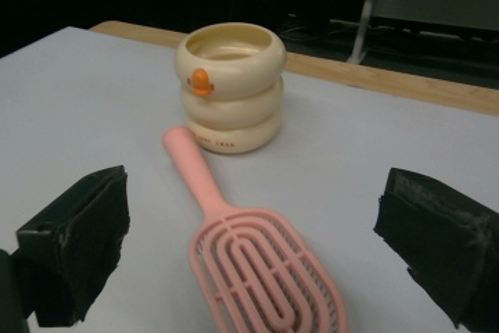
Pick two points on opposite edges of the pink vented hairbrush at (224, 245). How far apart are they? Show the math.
Real size ~ 7.0 cm
Edges: (190, 261), (285, 218)
Apparent size = sqrt((285 - 190)**2 + (261 - 218)**2) = 104 px
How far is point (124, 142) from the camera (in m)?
0.334
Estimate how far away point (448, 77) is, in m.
1.496
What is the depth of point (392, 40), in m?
1.783
